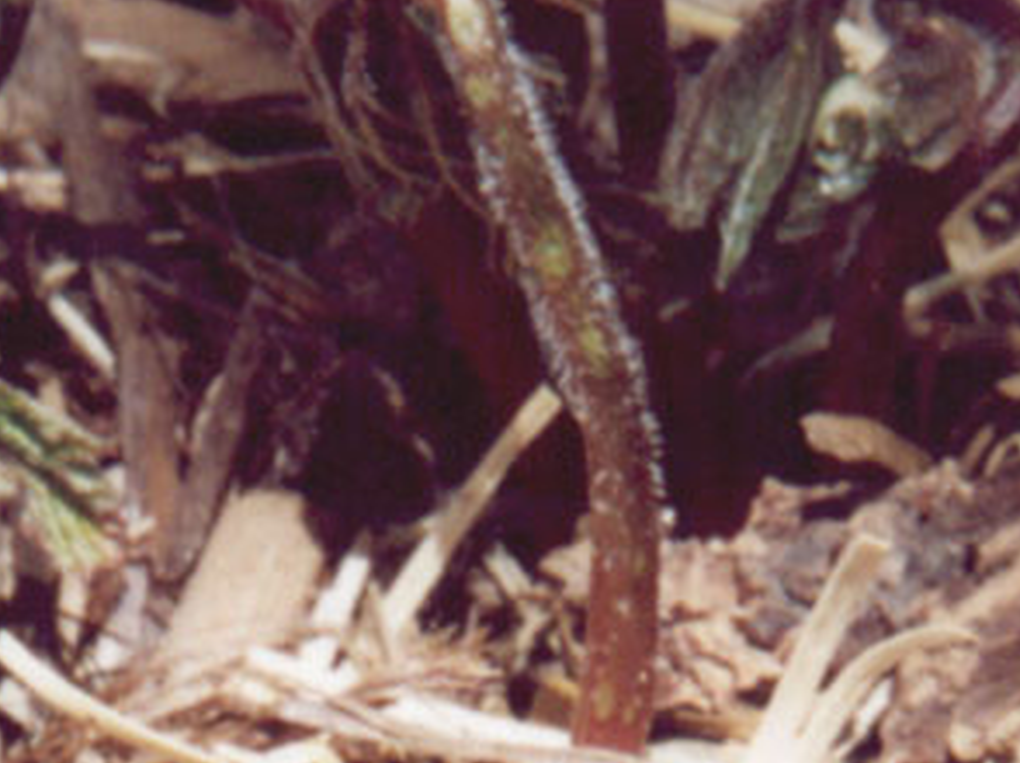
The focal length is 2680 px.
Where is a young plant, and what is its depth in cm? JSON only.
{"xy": [490, 116], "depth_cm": 27.0}
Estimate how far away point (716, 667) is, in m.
0.310
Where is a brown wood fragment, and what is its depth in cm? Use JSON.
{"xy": [119, 279], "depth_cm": 35.8}
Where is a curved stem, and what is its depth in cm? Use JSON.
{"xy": [556, 320], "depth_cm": 27.8}
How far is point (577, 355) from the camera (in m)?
0.278
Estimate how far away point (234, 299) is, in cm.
35.9
